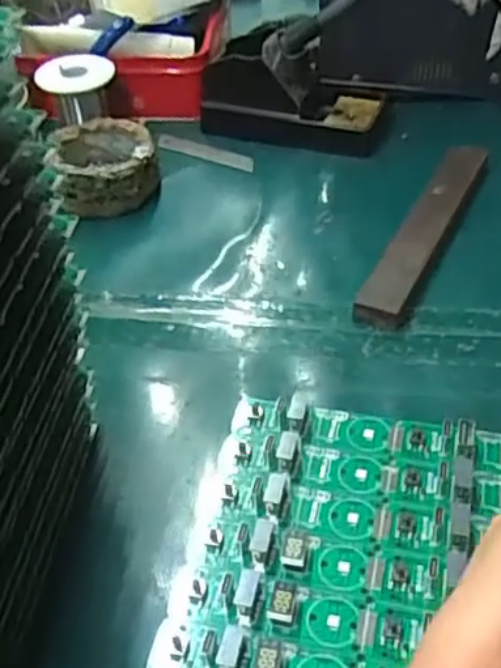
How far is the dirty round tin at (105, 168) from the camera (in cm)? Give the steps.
Edges: (53, 168), (160, 168)
Actual span ≈ 8.4 cm
Apparent span = 160 - 53 = 107 px
Focal length ≈ 770 px
Distance = focal length * actual span / apparent span = 770 * 8.4 / 107 = 60.4 cm
